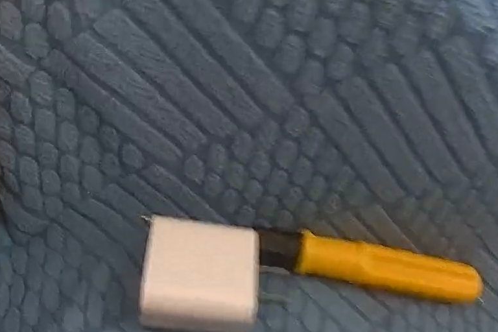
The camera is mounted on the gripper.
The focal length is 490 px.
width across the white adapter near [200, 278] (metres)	0.043
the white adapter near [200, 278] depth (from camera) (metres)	0.179
